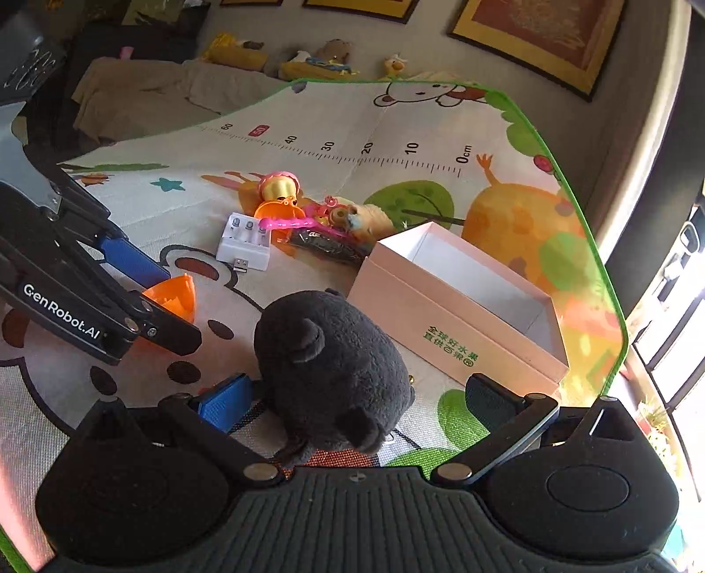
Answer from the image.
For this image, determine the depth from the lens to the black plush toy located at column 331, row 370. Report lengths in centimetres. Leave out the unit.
12
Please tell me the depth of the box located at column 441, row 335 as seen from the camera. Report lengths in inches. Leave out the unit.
10
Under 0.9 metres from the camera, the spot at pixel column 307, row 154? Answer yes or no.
Yes.
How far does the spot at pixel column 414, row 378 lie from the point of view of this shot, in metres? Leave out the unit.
0.25
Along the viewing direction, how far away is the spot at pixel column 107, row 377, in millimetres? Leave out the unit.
137
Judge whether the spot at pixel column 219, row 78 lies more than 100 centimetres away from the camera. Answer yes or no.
Yes.
